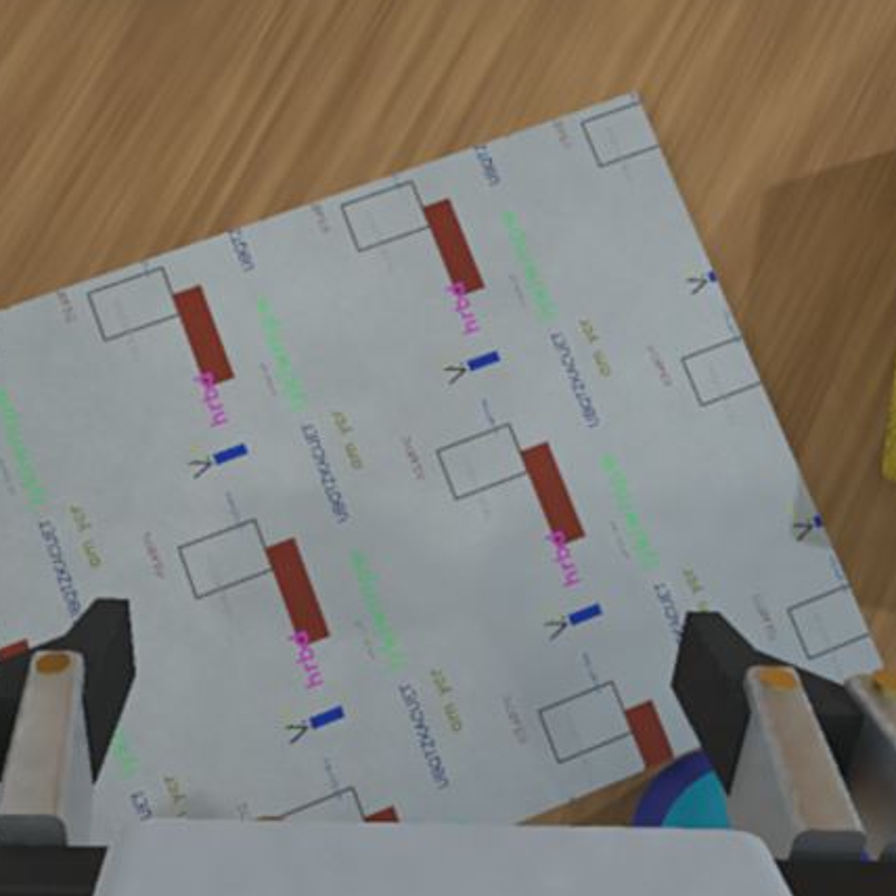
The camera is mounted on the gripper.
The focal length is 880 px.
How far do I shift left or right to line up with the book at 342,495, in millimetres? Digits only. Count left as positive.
11
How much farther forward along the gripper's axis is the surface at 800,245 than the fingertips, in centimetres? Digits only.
10.9
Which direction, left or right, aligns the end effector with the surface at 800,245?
right
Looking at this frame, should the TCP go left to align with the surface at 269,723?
Yes.
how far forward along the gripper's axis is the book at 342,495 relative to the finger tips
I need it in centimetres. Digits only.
6.0
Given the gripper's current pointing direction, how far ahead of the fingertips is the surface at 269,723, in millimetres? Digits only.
34
